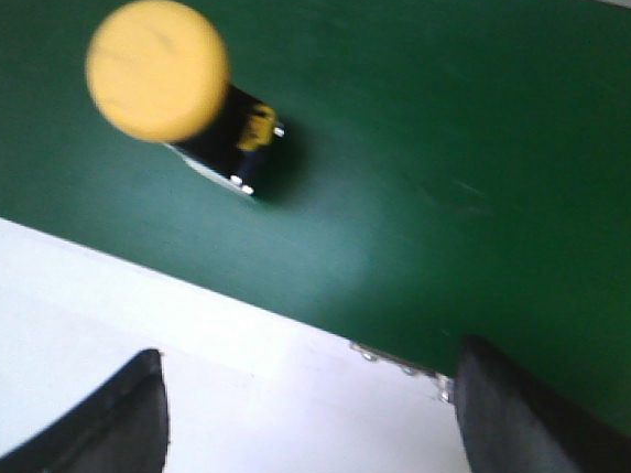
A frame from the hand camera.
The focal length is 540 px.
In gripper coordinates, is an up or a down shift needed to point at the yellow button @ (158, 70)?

The gripper should go up.

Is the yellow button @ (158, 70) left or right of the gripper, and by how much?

Just about 3.7 cm left.

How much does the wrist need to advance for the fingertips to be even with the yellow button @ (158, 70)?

Approximately 3.2 cm.

